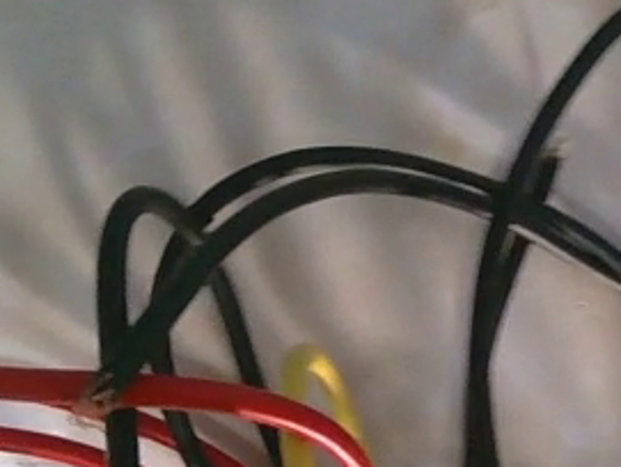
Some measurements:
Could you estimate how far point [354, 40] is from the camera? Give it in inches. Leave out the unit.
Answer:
5.2
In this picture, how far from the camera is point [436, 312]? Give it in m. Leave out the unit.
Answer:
0.144
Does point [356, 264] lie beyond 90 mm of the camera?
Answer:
yes
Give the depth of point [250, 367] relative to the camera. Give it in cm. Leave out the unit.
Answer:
13.6
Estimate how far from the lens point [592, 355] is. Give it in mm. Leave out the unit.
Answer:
152
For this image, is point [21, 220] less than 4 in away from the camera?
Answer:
no
